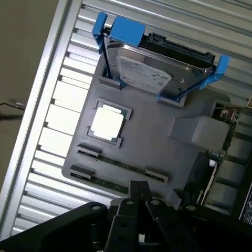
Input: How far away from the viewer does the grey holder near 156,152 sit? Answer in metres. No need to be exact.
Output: About 0.33 m.
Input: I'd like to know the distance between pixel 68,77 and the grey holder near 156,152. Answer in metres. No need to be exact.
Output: About 0.19 m.
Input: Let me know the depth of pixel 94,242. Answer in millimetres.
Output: About 100 mm.
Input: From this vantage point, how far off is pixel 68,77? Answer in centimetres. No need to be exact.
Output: About 33 cm.
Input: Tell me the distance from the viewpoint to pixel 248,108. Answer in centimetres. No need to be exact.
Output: About 21 cm.
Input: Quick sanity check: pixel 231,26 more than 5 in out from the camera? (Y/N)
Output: Y.
